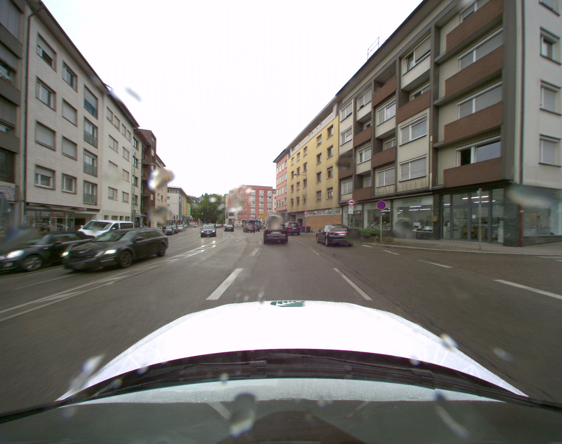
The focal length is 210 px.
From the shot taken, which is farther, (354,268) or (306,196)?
(306,196)

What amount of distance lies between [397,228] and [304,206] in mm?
19617

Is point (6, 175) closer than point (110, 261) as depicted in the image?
No

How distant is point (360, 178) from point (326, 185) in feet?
21.0

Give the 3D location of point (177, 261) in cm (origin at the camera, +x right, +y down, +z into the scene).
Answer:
(-455, 168, 887)

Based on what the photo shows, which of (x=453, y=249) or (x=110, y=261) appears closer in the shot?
(x=110, y=261)

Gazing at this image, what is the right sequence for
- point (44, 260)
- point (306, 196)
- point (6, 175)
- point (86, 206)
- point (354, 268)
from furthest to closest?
point (306, 196) > point (86, 206) > point (6, 175) > point (44, 260) > point (354, 268)

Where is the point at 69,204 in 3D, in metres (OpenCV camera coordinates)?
(-17.83, -1.29, 17.36)

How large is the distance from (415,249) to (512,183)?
6085 mm

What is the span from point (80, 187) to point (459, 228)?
1302 inches

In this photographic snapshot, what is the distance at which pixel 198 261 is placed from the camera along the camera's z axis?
28.5 ft

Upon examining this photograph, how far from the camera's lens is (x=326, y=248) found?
1247 cm

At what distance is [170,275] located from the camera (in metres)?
6.40

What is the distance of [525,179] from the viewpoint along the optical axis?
11.1 m

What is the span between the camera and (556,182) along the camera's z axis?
11985 mm

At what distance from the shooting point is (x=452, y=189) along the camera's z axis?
13639 millimetres

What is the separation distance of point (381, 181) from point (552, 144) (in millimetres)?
9985

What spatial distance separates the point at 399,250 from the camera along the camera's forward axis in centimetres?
1088

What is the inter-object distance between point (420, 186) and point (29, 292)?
64.0 feet

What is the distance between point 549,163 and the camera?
39.9ft

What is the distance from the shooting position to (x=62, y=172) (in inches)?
653

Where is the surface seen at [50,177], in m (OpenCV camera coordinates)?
(-17.27, -3.17, 15.48)

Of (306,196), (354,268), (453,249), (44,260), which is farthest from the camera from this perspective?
(306,196)
